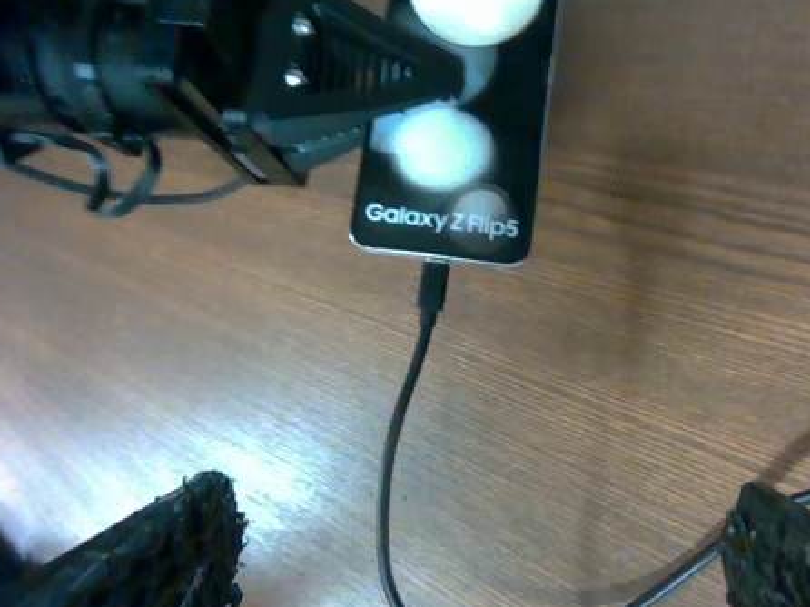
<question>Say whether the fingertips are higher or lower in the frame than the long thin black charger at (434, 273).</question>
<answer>lower</answer>
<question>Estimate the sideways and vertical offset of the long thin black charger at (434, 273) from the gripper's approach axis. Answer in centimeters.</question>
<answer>2.3 cm left, 2.5 cm down</answer>
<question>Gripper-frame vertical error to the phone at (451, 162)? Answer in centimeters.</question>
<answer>2.0 cm up</answer>
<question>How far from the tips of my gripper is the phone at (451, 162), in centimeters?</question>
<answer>16.3 cm</answer>
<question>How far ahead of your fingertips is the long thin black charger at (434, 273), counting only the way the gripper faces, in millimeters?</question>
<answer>156 mm</answer>
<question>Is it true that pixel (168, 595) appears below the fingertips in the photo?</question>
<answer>yes</answer>
